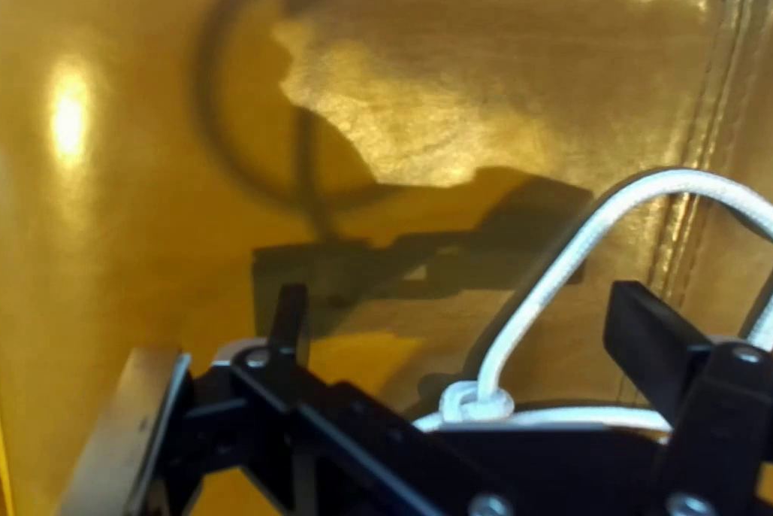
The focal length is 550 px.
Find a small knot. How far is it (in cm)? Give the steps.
Position in the image: (463, 408)
Opposite edges: (440, 402), (512, 399)
Span in the image = √((512 − 440)² + (402 − 399)²) = 72 px
Real span ≈ 2.3 cm
Distance = focal length × real span ÷ span in the image = 550 × 2.3 ÷ 72 = 17.6 cm
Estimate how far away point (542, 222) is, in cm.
16.7
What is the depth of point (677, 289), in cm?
17.3
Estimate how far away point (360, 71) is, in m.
0.154
